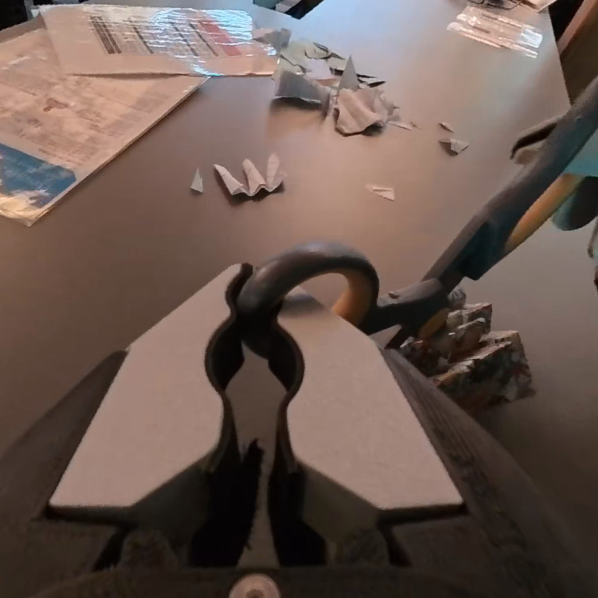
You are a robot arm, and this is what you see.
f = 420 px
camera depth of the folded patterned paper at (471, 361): 0.244 m
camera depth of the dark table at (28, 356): 0.222 m
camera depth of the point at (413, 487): 0.068 m
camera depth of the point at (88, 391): 0.080 m
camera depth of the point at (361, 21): 1.016 m
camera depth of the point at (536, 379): 0.301 m
